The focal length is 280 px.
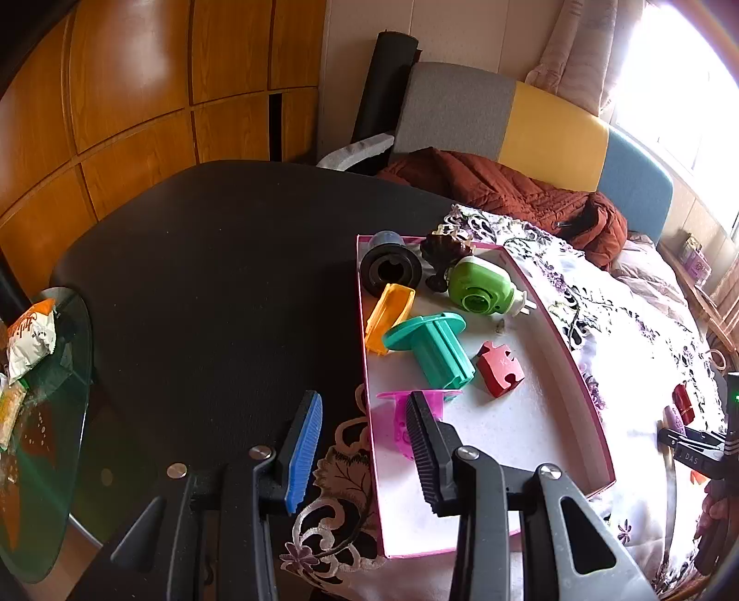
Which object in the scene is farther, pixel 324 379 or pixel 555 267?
pixel 555 267

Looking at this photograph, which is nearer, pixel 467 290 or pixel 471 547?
pixel 471 547

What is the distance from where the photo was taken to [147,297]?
261mm

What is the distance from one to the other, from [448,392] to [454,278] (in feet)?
0.382

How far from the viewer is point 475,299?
258 mm

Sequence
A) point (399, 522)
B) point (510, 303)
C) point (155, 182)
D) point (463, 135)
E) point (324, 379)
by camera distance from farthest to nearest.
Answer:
1. point (463, 135)
2. point (155, 182)
3. point (510, 303)
4. point (324, 379)
5. point (399, 522)

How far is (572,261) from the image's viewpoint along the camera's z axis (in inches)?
15.55

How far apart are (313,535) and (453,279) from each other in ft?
0.794

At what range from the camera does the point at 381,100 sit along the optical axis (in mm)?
854

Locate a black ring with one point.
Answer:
[391, 271]

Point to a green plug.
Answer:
(480,287)

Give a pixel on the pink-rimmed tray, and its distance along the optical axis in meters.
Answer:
(560, 340), 0.223 meters

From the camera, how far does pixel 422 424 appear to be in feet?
0.307

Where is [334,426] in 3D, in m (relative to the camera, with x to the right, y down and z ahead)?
(-0.020, 0.073, 0.193)

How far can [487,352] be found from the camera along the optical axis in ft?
0.753

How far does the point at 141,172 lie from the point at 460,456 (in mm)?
889

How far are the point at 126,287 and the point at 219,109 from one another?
30.42 inches

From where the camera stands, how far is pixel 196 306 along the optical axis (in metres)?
0.258

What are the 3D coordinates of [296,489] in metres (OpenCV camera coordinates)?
(-0.019, 0.047, 0.069)

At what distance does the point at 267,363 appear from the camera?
22.4 cm

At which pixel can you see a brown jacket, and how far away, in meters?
[508, 189], 0.646 meters
